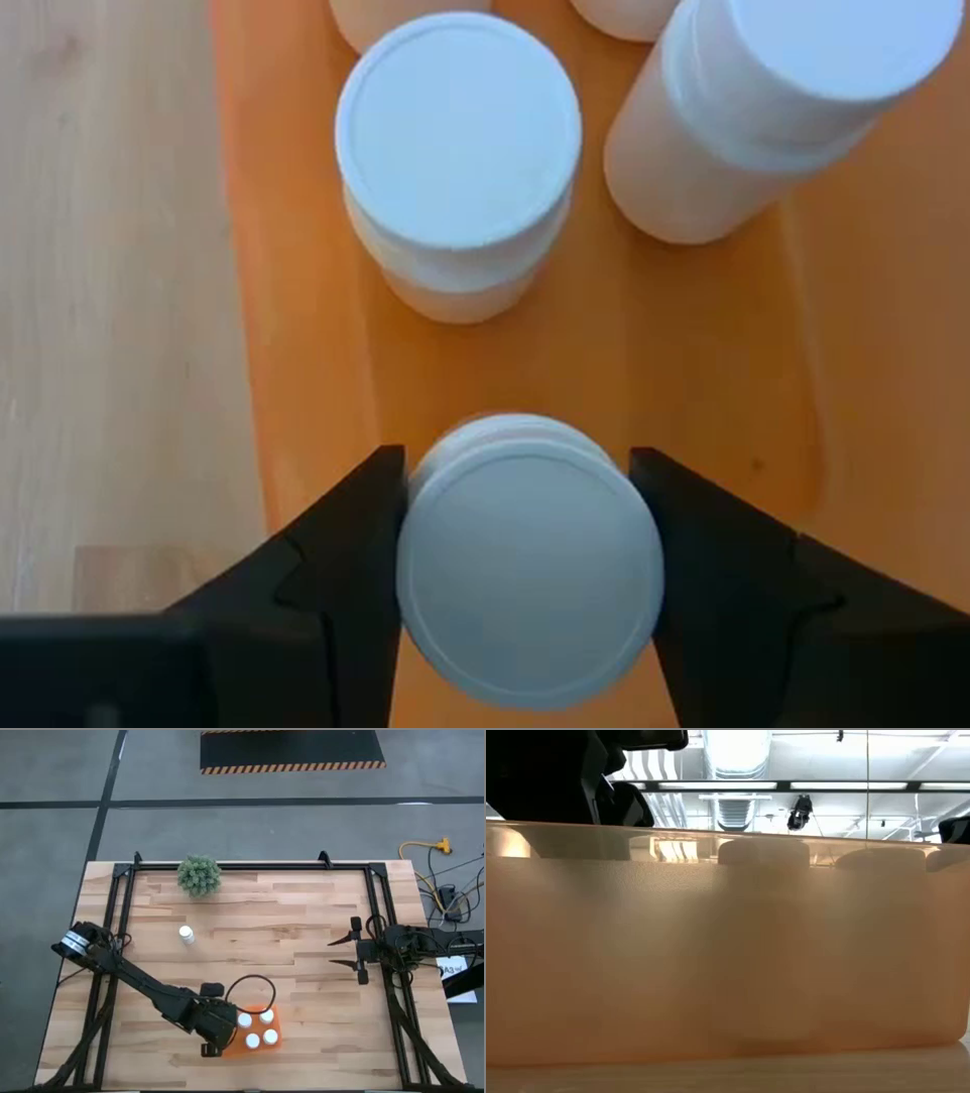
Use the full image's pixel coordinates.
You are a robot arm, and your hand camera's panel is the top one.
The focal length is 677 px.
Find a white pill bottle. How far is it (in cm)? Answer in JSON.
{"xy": [529, 572], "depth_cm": 8.5}
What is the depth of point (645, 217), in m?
0.16
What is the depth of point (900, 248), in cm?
17.2
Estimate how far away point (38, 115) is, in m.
0.17
